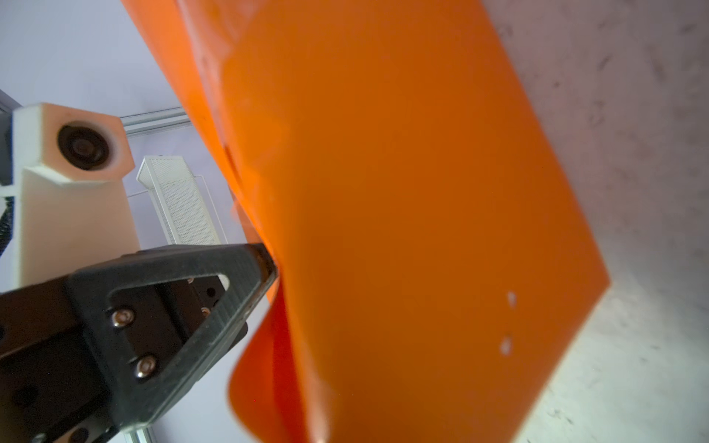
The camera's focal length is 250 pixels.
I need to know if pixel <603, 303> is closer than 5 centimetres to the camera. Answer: No.
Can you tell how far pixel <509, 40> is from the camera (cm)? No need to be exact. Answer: 7
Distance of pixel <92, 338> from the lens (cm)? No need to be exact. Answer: 10
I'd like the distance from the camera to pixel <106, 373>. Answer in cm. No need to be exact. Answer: 10
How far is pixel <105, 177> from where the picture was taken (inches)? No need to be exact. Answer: 5
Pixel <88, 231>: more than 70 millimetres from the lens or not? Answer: Yes.
